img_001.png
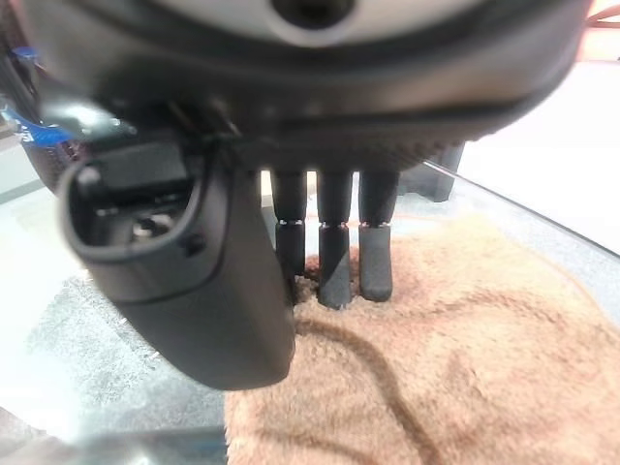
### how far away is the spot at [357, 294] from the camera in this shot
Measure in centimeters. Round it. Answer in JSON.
{"value_cm": 13}

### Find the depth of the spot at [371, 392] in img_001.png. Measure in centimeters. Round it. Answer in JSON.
{"value_cm": 11}

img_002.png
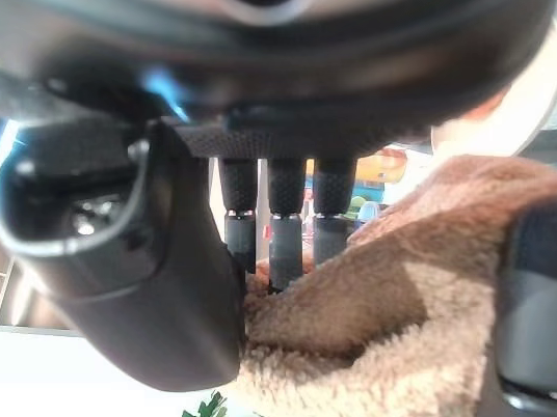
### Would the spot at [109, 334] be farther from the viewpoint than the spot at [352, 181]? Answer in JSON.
{"value": false}

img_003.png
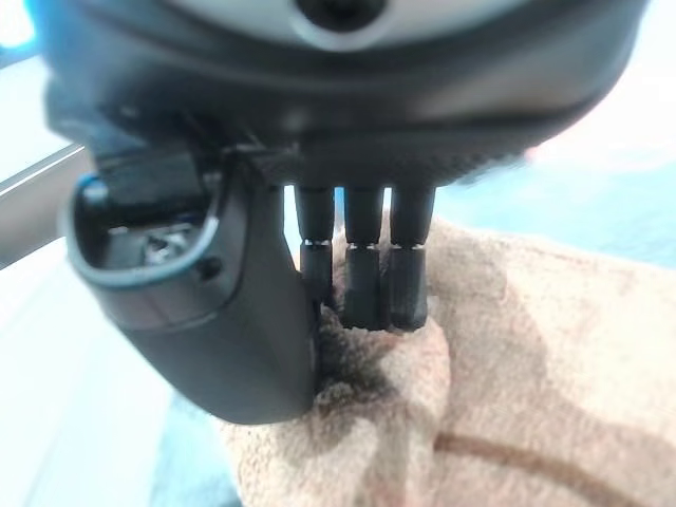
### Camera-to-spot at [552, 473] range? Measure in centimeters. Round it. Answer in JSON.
{"value_cm": 10}

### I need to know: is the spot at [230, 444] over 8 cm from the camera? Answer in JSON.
{"value": true}

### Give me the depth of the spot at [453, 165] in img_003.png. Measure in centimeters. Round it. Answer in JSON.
{"value_cm": 6}

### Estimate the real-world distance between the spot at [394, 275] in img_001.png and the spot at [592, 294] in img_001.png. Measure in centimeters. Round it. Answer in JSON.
{"value_cm": 13}

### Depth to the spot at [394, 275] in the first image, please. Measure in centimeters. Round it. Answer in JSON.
{"value_cm": 14}

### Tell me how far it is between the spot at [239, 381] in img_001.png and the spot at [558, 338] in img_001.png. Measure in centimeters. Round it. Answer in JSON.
{"value_cm": 12}

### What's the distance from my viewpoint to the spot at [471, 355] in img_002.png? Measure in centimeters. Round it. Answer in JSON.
{"value_cm": 7}

